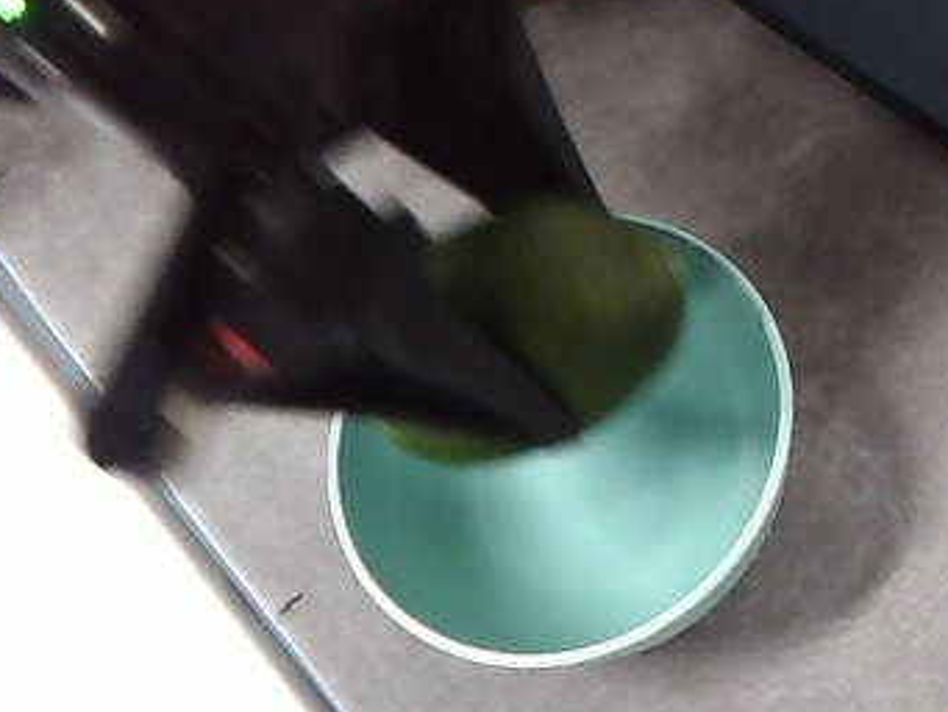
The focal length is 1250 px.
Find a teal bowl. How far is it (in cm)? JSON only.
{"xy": [579, 549], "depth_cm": 34.8}
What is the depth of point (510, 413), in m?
0.241
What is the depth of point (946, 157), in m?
0.361
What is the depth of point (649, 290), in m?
0.253
